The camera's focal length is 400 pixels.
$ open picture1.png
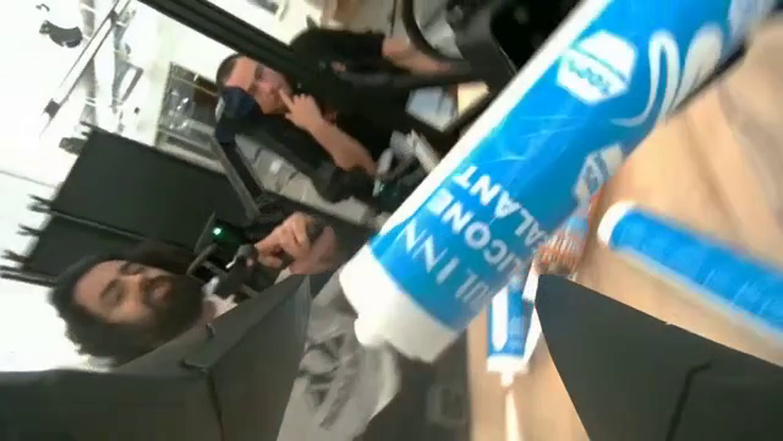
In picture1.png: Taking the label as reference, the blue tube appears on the right side in the photo.
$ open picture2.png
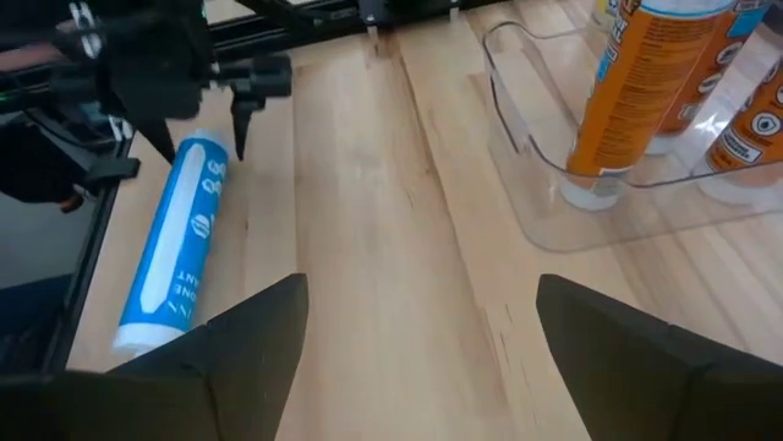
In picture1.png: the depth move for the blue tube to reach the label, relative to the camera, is closer
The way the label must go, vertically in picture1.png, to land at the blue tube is down.
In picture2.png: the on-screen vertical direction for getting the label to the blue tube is down
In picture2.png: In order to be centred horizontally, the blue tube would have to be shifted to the right.
